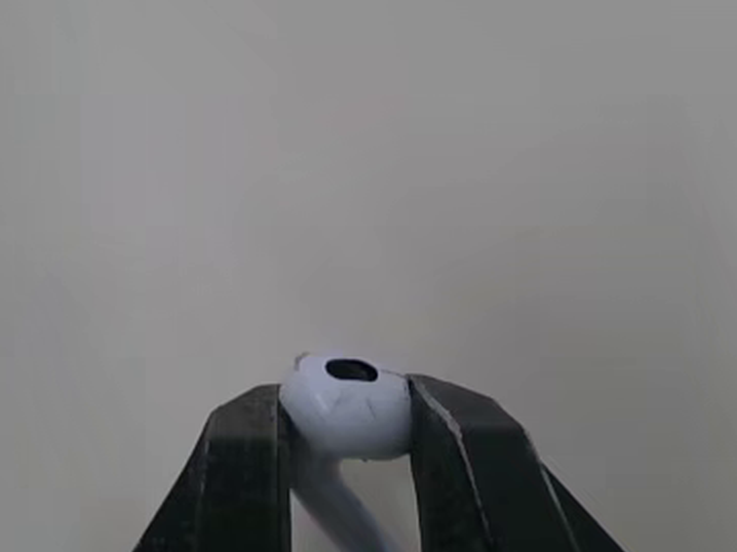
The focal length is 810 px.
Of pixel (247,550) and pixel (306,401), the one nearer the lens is pixel (247,550).
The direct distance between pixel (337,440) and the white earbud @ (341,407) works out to 0.004 m.
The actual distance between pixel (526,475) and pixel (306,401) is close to 0.027 m.
